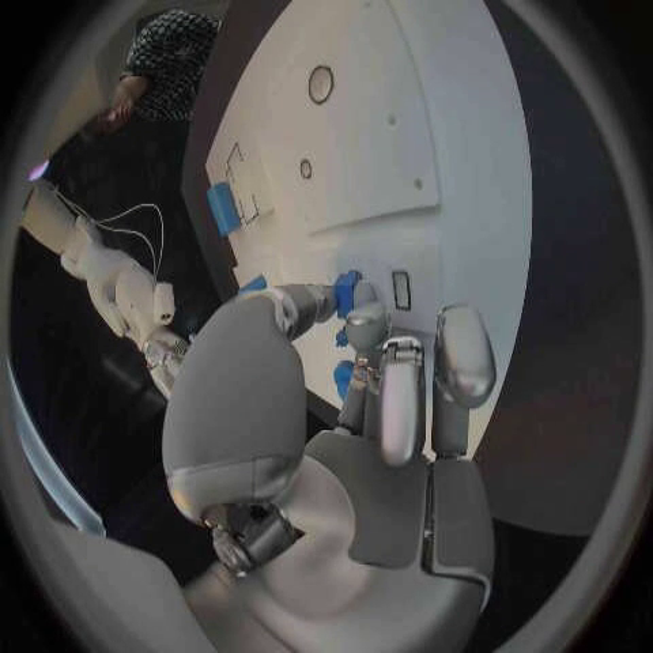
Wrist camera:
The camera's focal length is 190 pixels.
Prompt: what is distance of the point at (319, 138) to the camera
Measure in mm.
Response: 101 millimetres

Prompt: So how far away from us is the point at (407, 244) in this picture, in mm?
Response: 103 millimetres

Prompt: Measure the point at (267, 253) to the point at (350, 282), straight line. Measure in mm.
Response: 141 millimetres

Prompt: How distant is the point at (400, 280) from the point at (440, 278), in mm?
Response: 26 millimetres

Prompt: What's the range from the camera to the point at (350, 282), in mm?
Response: 128 millimetres

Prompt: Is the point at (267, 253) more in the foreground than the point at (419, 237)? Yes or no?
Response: no

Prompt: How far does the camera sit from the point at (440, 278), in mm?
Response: 100 millimetres

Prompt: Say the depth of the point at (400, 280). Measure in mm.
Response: 117 millimetres

